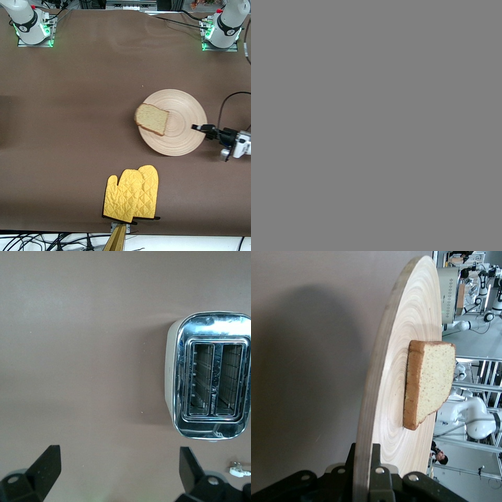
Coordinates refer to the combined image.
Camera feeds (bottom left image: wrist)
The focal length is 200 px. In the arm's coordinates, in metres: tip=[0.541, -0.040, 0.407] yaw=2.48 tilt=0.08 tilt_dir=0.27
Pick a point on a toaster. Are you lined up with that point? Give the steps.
Toaster: pixel (212, 381)
Where the gripper would land: (137, 372)
Gap right in the image ≈ 0.147 m
Gap up in the image ≈ 0.009 m (as if seen from straight overhead; perspective puts the point's pixel below the landing spot)
Image right, in the arm's axes = (cos(yaw), sin(yaw)) = (cos(2.48), sin(2.48)) = (-0.789, 0.614)
Image up, in the arm's axes = (-sin(yaw), cos(yaw)) = (-0.614, -0.789)
Move = gap right · image right + gap up · image up = 0.147 · (-0.789, 0.614) + 0.009 · (-0.614, -0.789) = (-0.122, 0.083) m
Goal = tip + move = (0.541, -0.040) + (-0.122, 0.083) = (0.419, 0.043) m
Length of the move = √((-0.122)² + 0.083²) = 0.148 m
Lined up (within 0.02 m)? 0.148 ≥ 0.02, so no
